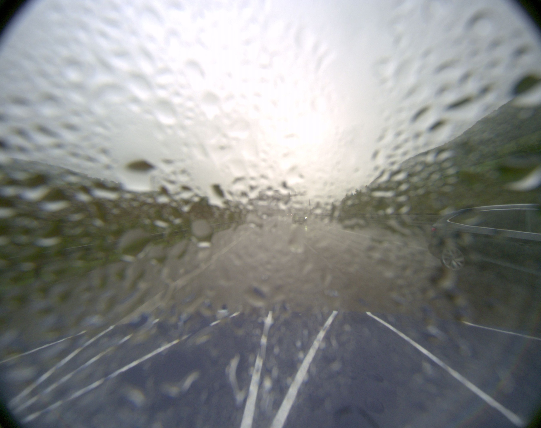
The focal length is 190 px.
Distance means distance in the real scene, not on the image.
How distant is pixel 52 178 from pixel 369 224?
1261 inches

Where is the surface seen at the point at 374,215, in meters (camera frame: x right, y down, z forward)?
(10.34, -0.07, 19.07)

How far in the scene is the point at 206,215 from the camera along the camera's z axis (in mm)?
32822

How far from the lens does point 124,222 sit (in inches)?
557

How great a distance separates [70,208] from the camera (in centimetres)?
1248

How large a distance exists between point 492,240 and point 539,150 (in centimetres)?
4768

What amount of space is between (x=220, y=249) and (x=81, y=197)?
539 inches

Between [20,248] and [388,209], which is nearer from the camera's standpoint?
[20,248]

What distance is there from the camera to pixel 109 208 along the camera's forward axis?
1559 centimetres

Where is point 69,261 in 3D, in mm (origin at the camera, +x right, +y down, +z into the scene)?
(-5792, 1293, 5457)

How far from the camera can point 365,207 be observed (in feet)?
250

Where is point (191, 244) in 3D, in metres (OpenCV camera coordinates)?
(-4.79, 1.68, 11.29)

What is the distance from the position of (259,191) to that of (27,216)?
59780mm

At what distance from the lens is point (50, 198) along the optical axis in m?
12.3

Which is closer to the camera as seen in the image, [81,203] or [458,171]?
[81,203]

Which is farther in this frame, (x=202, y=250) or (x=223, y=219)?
(x=223, y=219)

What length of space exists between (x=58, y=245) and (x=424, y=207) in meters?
55.7

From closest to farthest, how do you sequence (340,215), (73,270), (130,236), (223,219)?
(73,270) → (130,236) → (340,215) → (223,219)

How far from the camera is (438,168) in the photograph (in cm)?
5270

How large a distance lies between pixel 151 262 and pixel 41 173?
70.3ft

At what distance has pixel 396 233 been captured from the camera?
6182 millimetres

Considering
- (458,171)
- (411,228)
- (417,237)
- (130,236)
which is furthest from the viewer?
(458,171)

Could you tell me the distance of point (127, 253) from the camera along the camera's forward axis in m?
10.0
